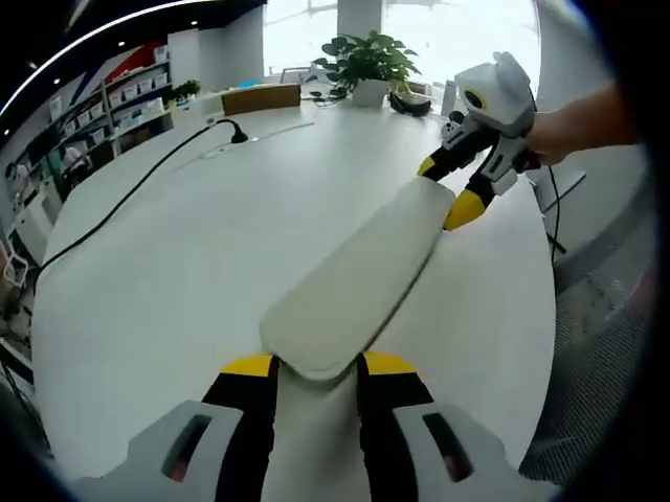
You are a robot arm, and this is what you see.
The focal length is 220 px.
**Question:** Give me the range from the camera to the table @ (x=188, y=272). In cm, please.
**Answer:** ~17.1 centimetres

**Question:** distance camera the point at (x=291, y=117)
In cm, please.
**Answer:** ~56.3 centimetres

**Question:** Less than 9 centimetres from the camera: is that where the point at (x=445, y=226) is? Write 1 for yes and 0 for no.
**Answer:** 0

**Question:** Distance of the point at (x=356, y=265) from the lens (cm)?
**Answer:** ~13.3 centimetres

